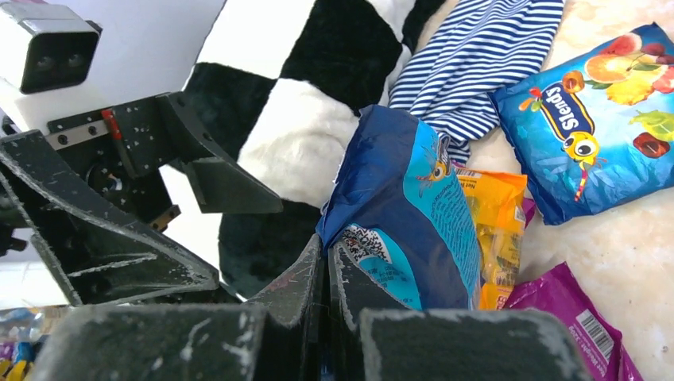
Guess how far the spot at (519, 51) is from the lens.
About 45.7 cm.
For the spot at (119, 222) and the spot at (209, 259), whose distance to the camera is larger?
the spot at (209, 259)
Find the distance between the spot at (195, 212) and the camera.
The camera is 42.1 cm from the spot at (195, 212).
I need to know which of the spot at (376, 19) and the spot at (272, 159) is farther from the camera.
the spot at (376, 19)
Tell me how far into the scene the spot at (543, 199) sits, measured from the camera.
About 37.6 cm from the camera.
